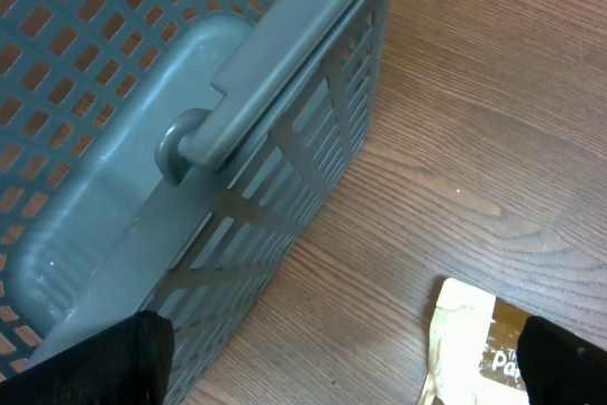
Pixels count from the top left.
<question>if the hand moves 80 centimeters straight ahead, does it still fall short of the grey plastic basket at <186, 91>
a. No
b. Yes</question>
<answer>a</answer>
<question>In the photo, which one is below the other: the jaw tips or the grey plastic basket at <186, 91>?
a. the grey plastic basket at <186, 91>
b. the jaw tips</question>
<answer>b</answer>
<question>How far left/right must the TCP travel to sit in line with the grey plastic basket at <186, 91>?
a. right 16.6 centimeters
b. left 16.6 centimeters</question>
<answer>b</answer>
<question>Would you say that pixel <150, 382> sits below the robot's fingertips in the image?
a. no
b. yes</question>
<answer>b</answer>
